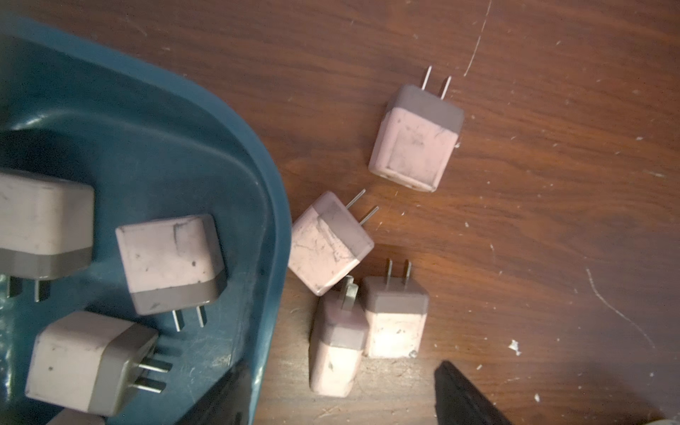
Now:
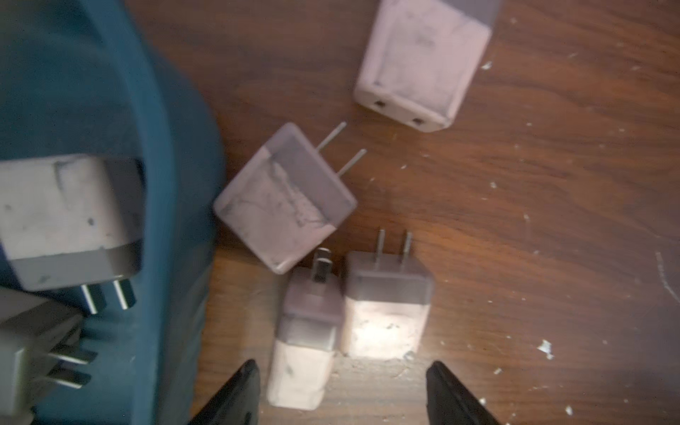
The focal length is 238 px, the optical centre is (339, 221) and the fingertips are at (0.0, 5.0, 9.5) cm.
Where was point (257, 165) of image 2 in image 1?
[309, 221]
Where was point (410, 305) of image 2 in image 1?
[413, 315]
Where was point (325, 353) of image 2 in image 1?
[356, 352]
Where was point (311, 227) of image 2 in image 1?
[344, 261]
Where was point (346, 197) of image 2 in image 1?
[368, 240]
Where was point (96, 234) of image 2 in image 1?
[196, 272]
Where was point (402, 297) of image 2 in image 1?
[407, 309]
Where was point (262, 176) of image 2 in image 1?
[311, 228]
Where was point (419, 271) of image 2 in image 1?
[417, 290]
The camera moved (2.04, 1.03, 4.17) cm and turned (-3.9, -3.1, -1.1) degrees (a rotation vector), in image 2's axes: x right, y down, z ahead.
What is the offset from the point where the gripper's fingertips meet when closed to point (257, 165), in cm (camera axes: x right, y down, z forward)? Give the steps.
Match in image 1: (309, 221)
Lens distortion: small
Corrected for the turn = (309, 221) rotated by (3.9, 3.1, 1.1) degrees = (322, 204)
Disparity in x = 322 - 257 = 65 px
Pixels from centre = 322 - 339 = -17 px
Depth = (focal length * move right - pixels from centre * move ahead) / disparity = (238 * 2.04 - (-17) * 4.17) / 65 = (485.52 - (-70.89)) / 65 = 556.41 / 65 = 8.6 cm
Right of the camera = (x - centre x) * depth / focal length = (257 - 339) * 8.6 / 238 = -3.0 cm
Down from the camera = (y - centre y) * depth / focal length = (165 - 221) * 8.6 / 238 = -2.0 cm
From the fingertips = (right, down, depth) - fingertips = (-3.0, -2.0, 8.6) - (0.0, 5.0, 9.5) = (-3.0, -7.0, -0.9) cm
Between the fingers? no
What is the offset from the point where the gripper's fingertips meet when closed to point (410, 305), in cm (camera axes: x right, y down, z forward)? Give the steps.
Match in image 1: (413, 315)
Lens distortion: small
Corrected for the turn = (413, 315) rotated by (3.9, 3.1, 1.1) degrees = (424, 300)
Disparity in x = 424 - 410 = 14 px
Pixels from centre = 424 - 339 = 85 px
Depth = (focal length * move right - pixels from centre * move ahead) / disparity = (238 * 2.04 - 85 * 4.17) / 14 = (485.52 - 354.45) / 14 = 131.07 / 14 = 9.4 cm
Right of the camera: about 2.8 cm
Down from the camera: about 3.1 cm
From the fingertips = (right, down, depth) - fingertips = (2.8, 3.1, 9.4) - (0.0, 5.0, 9.5) = (2.8, -1.9, -0.1) cm
Between the fingers? maybe
